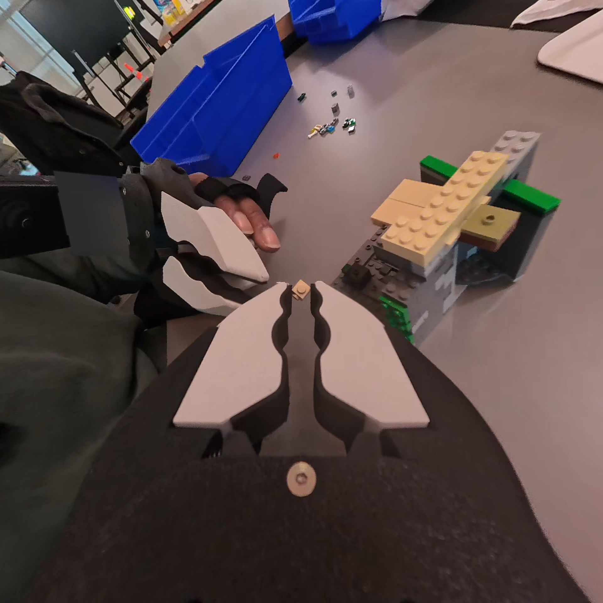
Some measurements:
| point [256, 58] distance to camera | 17 in |
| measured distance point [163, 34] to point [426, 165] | 124 in |
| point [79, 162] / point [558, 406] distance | 57 in |
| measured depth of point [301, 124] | 17 in |
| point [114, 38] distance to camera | 166 in |
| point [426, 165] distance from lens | 7 in |
